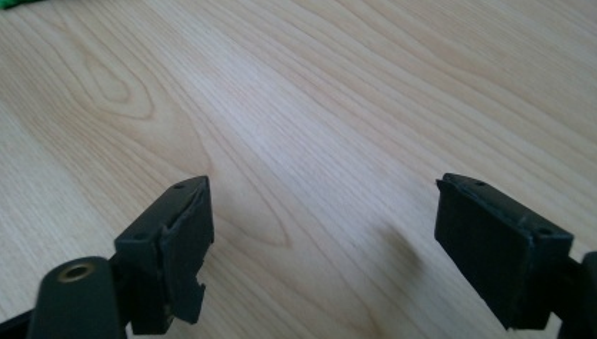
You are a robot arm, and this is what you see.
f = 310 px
1. Tell me the distance from the viewpoint to point x=313, y=56. In centimetres, please.
15.2 cm
2. Tell me the distance from the viewpoint to point x=173, y=328. In centimetres, please.
9.7 cm
3. Tell me the distance from the viewpoint to point x=39, y=149. In centimetres, please.
12.0 cm
4. Tell me the distance from the viewpoint to point x=104, y=205. In centimetres, please.
11.3 cm
5. Tell me the distance from the viewpoint to point x=464, y=315. In centimetres, please.
10.7 cm
6. Tell me the distance from the viewpoint to point x=433, y=53. In centimetres, please.
16.0 cm
7. Checking: how far is point x=60, y=258 from my camera right now, in centimetres?
10.4 cm
8. How far is point x=313, y=56 located from point x=433, y=53, in centimetres?
6.3 cm
